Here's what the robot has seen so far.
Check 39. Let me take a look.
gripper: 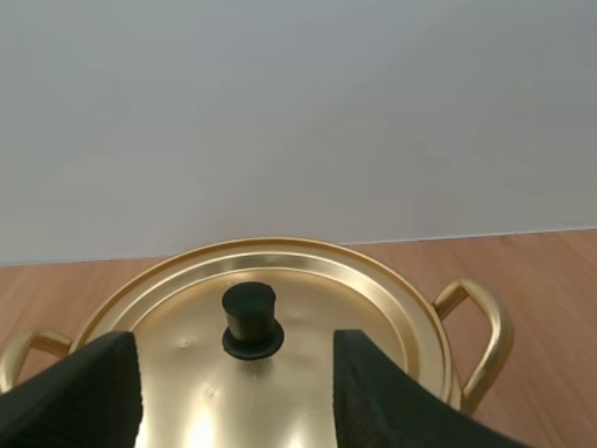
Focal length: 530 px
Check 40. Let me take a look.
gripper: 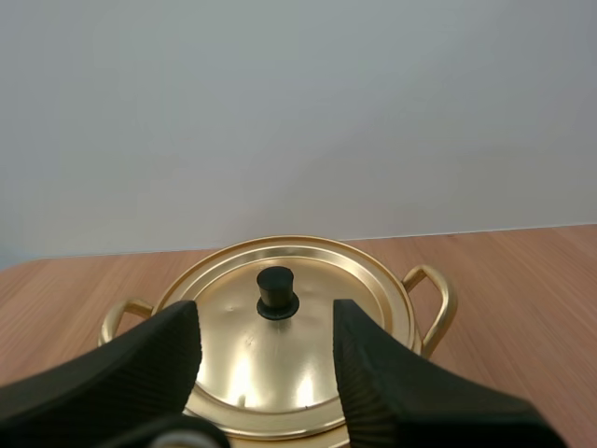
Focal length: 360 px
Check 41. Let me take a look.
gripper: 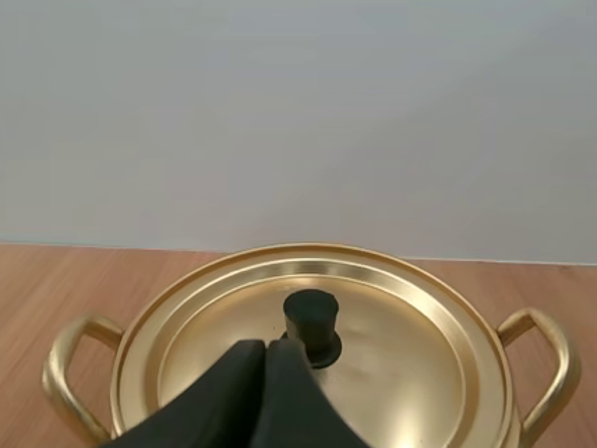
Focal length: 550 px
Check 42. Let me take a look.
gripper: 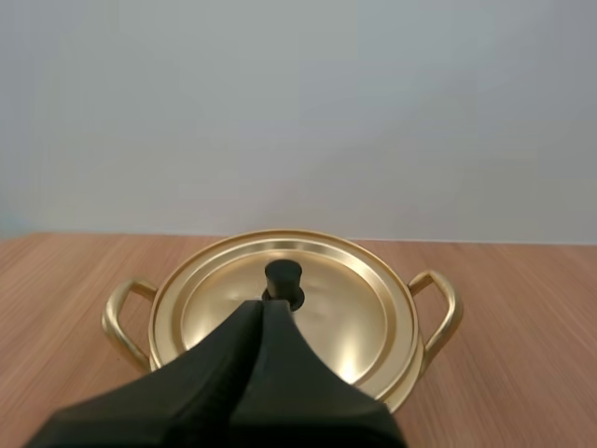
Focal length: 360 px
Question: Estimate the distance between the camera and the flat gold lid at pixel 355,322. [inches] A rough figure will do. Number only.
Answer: 9

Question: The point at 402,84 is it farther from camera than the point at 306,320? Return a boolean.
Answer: true

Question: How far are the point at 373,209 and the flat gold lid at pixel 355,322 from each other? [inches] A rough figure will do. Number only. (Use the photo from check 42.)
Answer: 9

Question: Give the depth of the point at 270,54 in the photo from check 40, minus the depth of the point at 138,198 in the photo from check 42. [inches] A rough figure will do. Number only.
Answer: -3

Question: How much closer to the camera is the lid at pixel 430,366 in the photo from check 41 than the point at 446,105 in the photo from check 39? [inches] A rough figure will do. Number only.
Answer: 6

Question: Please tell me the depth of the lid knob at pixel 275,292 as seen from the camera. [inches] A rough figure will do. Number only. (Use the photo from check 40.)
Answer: 8

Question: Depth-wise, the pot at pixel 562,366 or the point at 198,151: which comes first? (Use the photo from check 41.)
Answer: pot at pixel 562,366

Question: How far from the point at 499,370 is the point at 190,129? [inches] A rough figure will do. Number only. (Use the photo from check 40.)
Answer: 14

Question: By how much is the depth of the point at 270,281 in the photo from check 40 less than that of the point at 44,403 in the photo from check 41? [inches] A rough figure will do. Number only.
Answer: 4

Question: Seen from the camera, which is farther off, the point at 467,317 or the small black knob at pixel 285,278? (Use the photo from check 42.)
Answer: point at 467,317

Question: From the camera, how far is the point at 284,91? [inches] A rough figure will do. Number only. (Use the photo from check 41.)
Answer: 15

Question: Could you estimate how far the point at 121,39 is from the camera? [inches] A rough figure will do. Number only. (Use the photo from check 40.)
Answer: 13

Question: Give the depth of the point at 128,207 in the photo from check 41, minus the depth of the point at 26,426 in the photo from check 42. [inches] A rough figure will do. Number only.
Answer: 8

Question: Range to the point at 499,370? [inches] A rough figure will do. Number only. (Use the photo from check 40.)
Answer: 11

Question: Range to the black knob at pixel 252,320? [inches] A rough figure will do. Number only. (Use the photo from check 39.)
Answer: 8

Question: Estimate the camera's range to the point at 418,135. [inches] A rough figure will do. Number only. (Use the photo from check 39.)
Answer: 16

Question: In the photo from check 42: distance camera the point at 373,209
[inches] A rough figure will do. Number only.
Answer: 17

